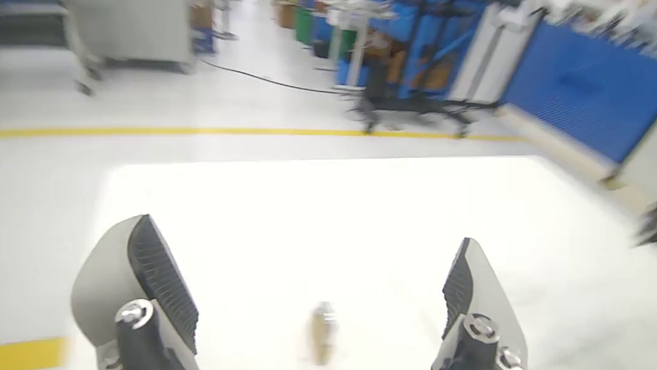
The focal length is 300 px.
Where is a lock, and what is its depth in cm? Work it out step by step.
Pixel: (321, 334)
Edge pixels: (322, 301), (322, 365)
Apparent size = 365 - 301 = 64 px
True size ~ 6.3 cm
Distance from the camera = focal length * true size / apparent size = 300 * 6.3 / 64 = 29.5 cm
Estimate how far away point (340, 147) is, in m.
2.254
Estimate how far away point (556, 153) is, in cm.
307.2
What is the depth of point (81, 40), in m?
2.360
